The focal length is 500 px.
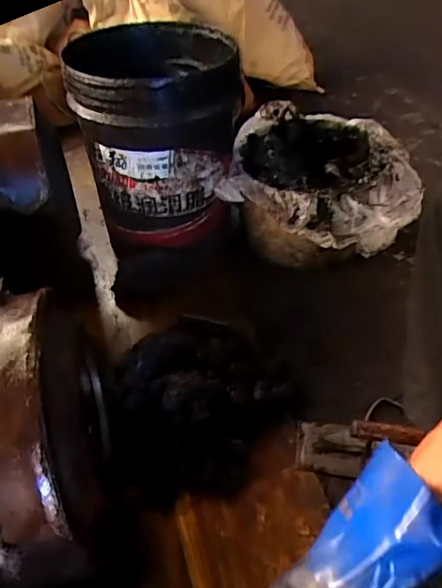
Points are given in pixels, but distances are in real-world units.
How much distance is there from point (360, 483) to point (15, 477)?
28.5cm

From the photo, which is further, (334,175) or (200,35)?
(334,175)

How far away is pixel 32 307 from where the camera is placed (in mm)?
502

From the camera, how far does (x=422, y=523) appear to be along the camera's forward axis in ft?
1.105

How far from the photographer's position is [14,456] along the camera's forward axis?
1.355 feet

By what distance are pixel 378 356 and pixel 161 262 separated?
1.376ft

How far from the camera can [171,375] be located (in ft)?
2.411

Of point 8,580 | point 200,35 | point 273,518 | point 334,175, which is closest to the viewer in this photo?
point 8,580

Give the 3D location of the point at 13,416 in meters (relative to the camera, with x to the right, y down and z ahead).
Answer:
(-0.178, 0.105, 0.426)

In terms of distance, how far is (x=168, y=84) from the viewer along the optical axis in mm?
706

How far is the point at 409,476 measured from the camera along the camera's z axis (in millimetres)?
361

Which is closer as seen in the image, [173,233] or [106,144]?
[106,144]

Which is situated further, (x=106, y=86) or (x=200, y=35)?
(x=200, y=35)

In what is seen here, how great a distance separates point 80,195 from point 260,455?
79.6 cm

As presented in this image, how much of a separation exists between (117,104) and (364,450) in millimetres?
615

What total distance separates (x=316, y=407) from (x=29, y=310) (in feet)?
1.481

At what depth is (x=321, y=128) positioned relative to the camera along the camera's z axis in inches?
40.90

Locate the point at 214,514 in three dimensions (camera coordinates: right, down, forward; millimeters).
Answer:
(-8, 287, 643)

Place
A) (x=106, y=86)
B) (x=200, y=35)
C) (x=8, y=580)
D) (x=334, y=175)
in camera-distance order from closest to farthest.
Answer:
1. (x=8, y=580)
2. (x=106, y=86)
3. (x=200, y=35)
4. (x=334, y=175)

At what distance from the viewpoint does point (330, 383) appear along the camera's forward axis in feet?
2.582

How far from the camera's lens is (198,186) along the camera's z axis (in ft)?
2.849

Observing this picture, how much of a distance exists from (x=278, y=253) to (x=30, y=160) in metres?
0.470

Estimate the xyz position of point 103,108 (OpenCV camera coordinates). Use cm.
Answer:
(-17.7, -27.9, 75.3)
